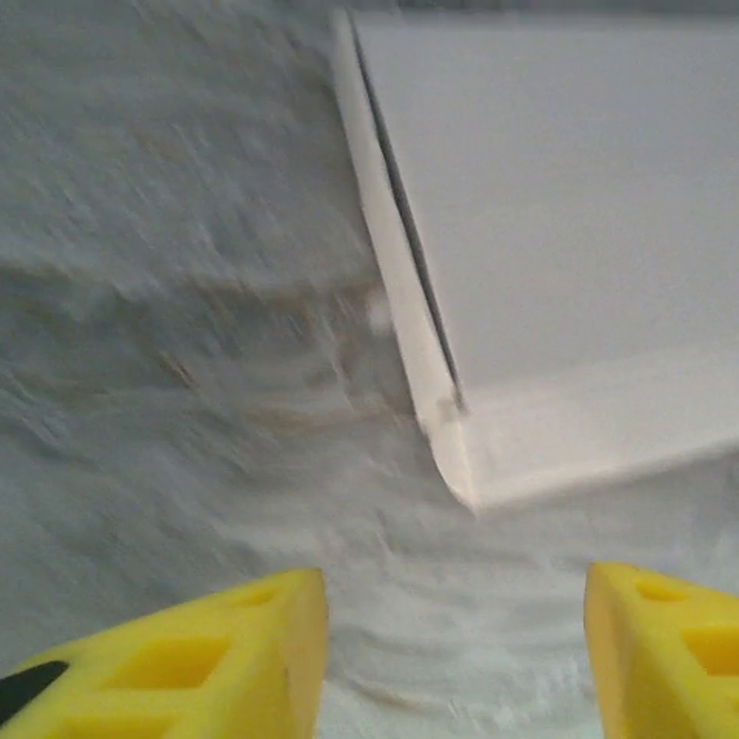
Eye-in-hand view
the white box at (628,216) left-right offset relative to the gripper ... right by 5.6 cm
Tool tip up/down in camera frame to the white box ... up
